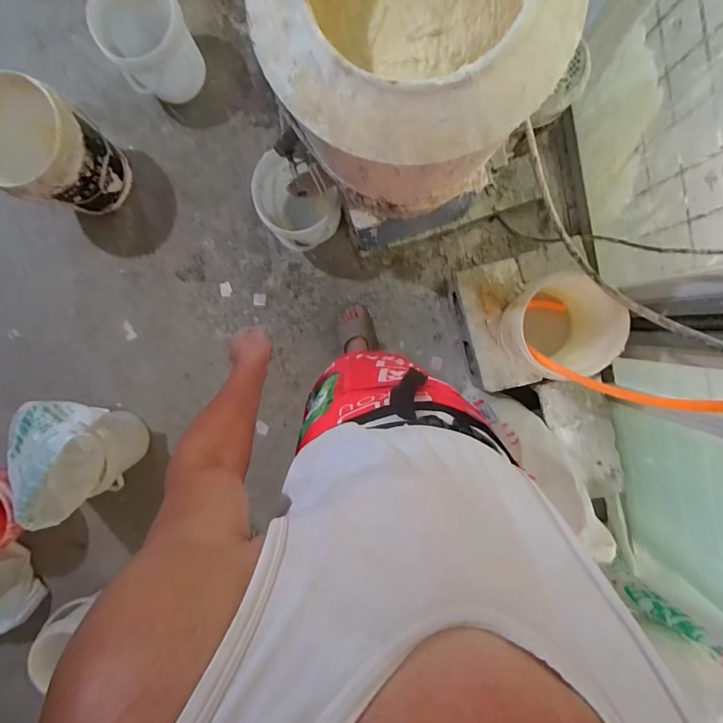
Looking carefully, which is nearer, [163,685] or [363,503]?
[163,685]

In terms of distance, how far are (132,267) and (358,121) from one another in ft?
4.21

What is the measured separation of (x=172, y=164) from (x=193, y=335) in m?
0.62

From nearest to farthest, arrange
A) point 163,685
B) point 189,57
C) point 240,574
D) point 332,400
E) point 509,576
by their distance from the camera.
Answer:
1. point 163,685
2. point 240,574
3. point 509,576
4. point 332,400
5. point 189,57

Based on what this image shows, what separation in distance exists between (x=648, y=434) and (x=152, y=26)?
2000mm

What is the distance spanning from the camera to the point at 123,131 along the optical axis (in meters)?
1.52

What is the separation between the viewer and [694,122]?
0.88 metres

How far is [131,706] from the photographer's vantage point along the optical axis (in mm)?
157

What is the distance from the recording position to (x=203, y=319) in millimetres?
1527

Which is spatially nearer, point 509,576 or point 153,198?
point 509,576

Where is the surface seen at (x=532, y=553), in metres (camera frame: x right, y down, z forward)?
(0.122, 0.137, 0.290)

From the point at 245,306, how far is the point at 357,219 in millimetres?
616

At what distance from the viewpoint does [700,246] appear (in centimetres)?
93.1

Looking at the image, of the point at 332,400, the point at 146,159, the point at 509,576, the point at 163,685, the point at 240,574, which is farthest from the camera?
the point at 146,159

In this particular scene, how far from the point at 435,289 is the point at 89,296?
4.278 ft

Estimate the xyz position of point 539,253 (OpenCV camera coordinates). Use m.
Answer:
(0.541, -0.329, 1.241)

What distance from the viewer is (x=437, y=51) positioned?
0.62 m

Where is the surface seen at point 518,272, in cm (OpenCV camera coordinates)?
(48.1, -27.3, 124.7)

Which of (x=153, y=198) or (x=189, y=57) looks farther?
(x=153, y=198)

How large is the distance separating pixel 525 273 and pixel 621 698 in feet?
3.89

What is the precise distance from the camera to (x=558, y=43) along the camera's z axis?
1.821 feet

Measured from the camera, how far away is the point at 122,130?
4.943 feet

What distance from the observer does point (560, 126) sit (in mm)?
1366
